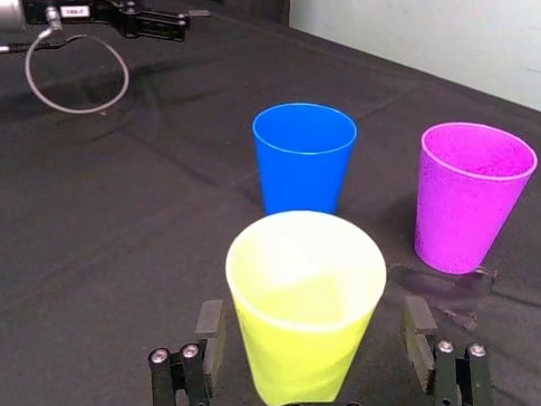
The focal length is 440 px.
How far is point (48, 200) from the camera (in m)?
0.332
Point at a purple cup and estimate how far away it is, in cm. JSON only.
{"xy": [463, 180], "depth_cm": 23.4}
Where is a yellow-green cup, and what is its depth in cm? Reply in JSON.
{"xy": [305, 269], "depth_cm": 21.2}
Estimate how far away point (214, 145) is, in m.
0.403
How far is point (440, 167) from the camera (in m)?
0.241
